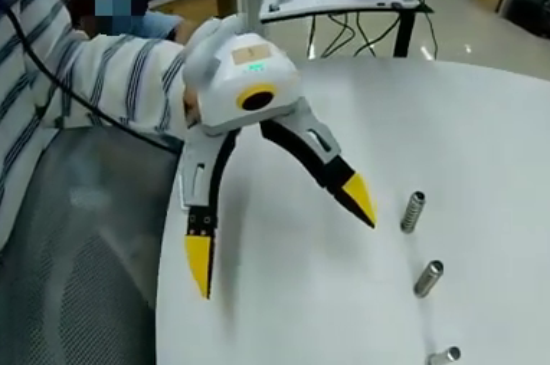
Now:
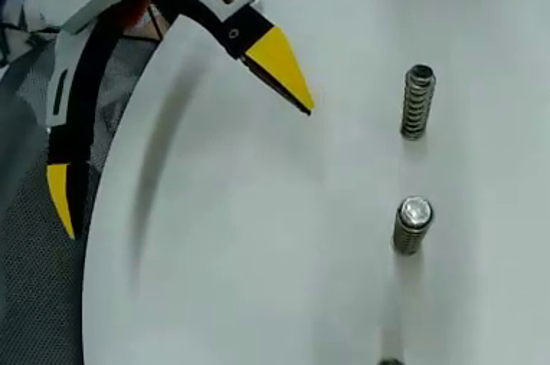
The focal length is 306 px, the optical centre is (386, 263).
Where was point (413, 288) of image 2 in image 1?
[430, 312]
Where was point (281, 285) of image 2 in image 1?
[355, 326]
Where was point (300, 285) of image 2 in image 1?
[367, 324]
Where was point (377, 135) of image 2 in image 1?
[388, 232]
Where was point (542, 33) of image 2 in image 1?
[465, 141]
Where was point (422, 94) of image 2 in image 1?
[418, 207]
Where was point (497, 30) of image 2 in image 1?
[437, 147]
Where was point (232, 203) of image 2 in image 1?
[307, 282]
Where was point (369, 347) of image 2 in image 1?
[416, 350]
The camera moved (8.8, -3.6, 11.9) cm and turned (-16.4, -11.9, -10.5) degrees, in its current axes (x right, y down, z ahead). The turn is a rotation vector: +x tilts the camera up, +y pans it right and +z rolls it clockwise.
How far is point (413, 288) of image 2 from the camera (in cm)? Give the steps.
Match in image 1: (430, 312)
Lens distortion: small
With the camera's turn undone = (430, 312) rotated by (16.4, 11.9, 10.5) degrees = (495, 238)
Parallax in x = 495 − 413 = 82 px
Pixels from centre = 495 − 386 = 109 px
Depth = (focal length × move right − pixels from centre × move ahead) ÷ parallax = (306 × 8.8 − 109 × 11.9) ÷ 82 = (2692.8 − 1297.1) ÷ 82 = 1395.7 ÷ 82 = 17.0 cm
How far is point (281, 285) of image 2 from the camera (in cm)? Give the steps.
Match in image 1: (355, 326)
Lens distortion: small
With the camera's turn undone = (355, 326) rotated by (16.4, 11.9, 10.5) degrees = (416, 237)
Parallax in x = 416 − 281 = 135 px
Pixels from centre = 416 − 386 = 30 px
Depth = (focal length × move right − pixels from centre × move ahead) ÷ parallax = (306 × 8.8 − 30 × 11.9) ÷ 135 = (2692.8 − 357) ÷ 135 = 2335.8 ÷ 135 = 17.3 cm
